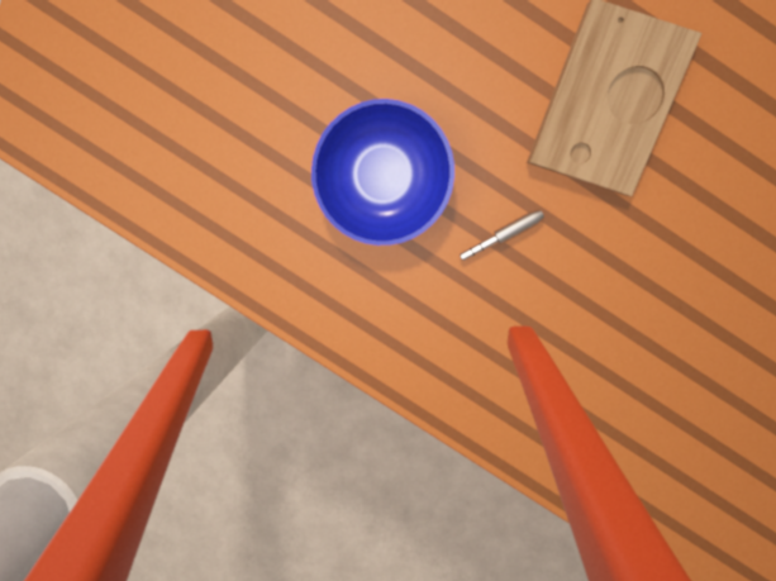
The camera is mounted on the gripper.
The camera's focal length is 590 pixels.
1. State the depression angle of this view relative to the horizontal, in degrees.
~79°
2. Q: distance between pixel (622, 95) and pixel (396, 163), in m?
~0.160 m
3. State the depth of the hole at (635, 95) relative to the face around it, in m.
~0.005 m
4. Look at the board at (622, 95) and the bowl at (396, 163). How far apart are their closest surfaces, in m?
~0.056 m
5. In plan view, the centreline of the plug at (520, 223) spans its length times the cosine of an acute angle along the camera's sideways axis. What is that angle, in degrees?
~29°
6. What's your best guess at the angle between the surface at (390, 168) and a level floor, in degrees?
~0°
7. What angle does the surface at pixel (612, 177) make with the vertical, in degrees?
~90°
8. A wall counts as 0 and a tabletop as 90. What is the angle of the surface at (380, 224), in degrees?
~46°
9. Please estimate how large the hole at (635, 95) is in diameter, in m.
~0.038 m
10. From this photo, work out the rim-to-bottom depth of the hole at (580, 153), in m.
~0.004 m
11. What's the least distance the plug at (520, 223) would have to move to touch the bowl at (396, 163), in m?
~0.037 m
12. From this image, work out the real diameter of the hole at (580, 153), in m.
~0.015 m
